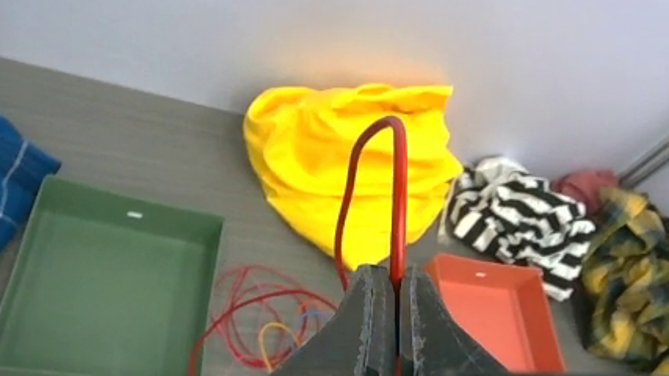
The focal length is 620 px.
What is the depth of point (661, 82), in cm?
92.2
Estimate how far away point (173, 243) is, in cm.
70.6
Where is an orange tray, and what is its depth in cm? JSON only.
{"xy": [495, 300], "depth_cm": 91.3}
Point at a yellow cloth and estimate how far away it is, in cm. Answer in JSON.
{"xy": [301, 130], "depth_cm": 75.8}
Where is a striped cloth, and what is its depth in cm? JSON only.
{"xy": [506, 213], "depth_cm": 92.4}
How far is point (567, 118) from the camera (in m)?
0.96
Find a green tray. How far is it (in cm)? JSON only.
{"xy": [110, 289], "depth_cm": 64.4}
